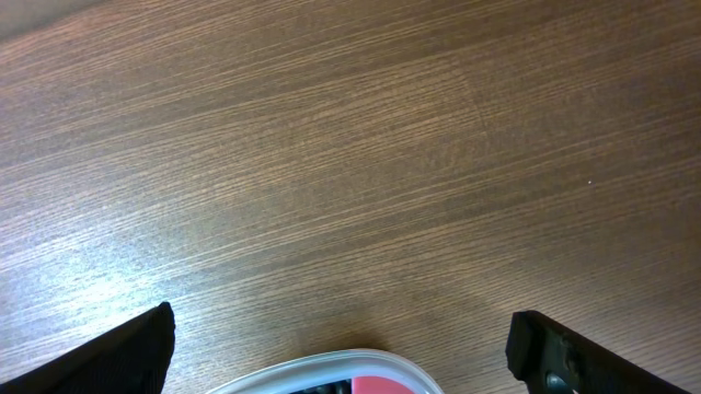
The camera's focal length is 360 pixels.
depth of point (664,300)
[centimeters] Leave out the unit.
23.0
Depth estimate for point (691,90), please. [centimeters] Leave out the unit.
24.1
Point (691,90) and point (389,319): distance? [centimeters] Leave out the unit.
25.9
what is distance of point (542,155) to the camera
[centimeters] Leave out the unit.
24.4
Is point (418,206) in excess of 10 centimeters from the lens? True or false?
True.
